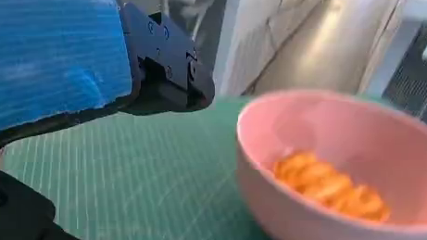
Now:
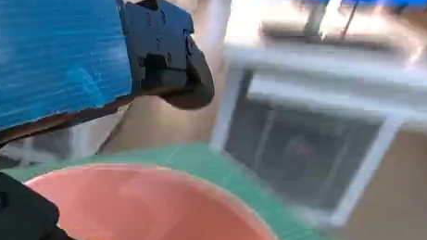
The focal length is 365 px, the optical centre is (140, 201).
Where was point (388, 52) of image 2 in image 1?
out of view
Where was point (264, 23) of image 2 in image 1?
out of view
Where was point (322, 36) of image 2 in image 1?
out of view
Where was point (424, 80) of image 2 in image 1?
out of view
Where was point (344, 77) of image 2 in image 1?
out of view
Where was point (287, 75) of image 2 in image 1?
out of view
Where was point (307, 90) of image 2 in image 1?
out of view
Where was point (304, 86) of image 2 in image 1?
out of view
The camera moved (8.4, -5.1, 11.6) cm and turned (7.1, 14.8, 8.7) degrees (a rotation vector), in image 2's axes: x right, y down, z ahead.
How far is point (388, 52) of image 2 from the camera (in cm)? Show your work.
Same point in image 1: out of view, so can't triangulate
Estimated depth ≈ 97.5 cm
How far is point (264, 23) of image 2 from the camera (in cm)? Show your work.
Same point in image 1: out of view, so can't triangulate
Estimated depth ≈ 102.9 cm
